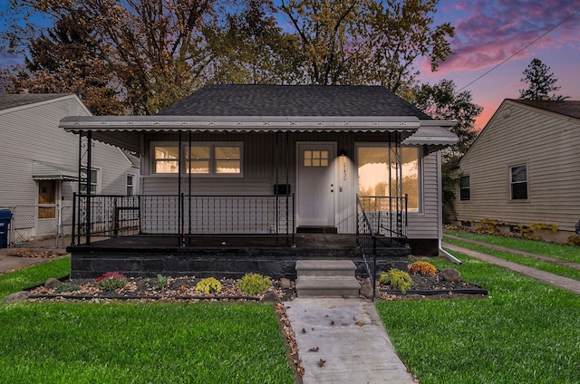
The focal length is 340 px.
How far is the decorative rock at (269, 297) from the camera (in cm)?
496.5
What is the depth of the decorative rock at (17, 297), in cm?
500.4
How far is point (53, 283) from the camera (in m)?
5.57
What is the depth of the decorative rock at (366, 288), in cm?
511.9
